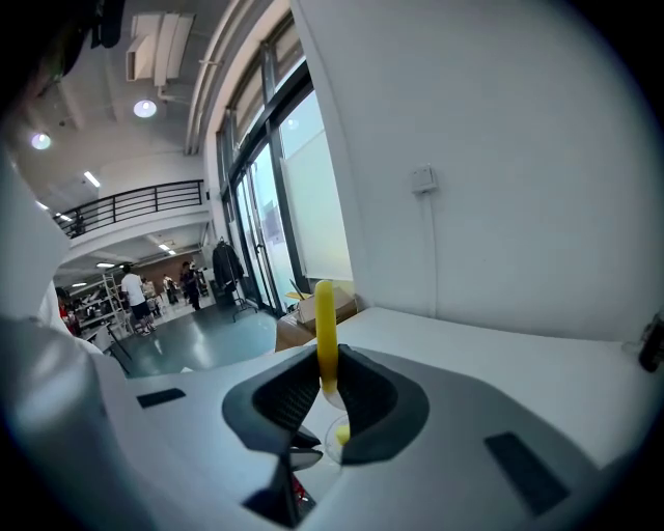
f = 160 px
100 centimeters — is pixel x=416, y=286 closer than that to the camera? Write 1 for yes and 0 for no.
1
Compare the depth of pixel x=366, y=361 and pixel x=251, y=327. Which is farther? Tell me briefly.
Pixel x=251, y=327 is further.
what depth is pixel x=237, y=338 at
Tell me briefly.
200.8 centimeters.
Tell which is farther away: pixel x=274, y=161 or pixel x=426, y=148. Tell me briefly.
Farther: pixel x=274, y=161
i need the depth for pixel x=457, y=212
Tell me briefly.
Depth: 39.3 centimeters.
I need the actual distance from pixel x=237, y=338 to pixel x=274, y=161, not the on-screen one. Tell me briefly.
Roughly 237.4 centimeters.
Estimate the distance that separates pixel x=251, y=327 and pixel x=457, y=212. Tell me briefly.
That's roughly 274.2 centimeters.
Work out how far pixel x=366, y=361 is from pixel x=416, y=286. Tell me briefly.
56.5 centimeters or so.
